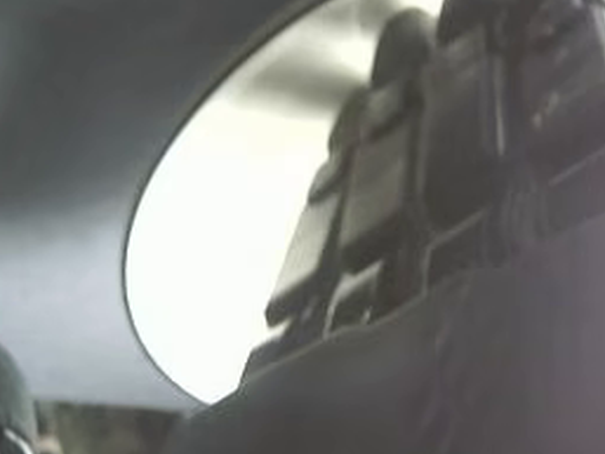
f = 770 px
Pixel [34, 297] lies at roughly 330 mm from the camera.
The segment joining pixel [97, 144] and pixel [20, 132] has a length of 24 mm.
The camera sees pixel [38, 151] at a depth of 211 mm.
